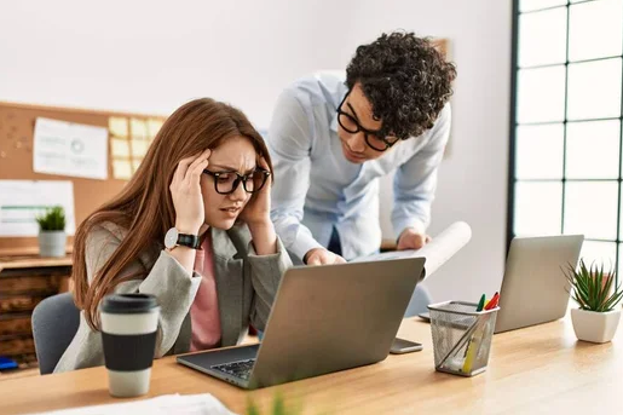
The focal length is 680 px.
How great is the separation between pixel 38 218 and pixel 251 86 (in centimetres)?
162

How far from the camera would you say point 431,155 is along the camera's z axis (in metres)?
2.32

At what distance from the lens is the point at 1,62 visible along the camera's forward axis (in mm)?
3432

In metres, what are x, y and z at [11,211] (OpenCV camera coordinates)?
(-1.50, 0.02, 3.40)

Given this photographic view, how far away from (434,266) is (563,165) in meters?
2.68

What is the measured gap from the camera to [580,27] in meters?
3.73

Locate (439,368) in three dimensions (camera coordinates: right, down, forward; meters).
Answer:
(0.22, 0.28, 1.18)

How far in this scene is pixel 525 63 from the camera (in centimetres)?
392

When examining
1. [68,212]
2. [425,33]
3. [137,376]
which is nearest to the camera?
[137,376]

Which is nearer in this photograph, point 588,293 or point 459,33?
point 588,293

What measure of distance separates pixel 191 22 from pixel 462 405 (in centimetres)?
353

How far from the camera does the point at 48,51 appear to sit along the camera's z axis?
358cm

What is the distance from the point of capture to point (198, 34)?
4.12 meters

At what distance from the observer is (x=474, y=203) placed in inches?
160

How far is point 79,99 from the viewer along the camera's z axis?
3673mm

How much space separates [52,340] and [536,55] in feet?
10.8

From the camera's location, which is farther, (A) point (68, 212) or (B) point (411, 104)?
(A) point (68, 212)

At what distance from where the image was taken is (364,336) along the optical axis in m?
1.16

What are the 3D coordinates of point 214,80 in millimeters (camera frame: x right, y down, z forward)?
(-596, -783, 4192)

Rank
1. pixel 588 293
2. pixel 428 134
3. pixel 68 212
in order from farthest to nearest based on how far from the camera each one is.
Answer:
pixel 68 212, pixel 428 134, pixel 588 293

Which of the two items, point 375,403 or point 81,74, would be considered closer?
point 375,403

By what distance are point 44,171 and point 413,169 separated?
206cm

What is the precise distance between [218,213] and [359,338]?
0.50 metres
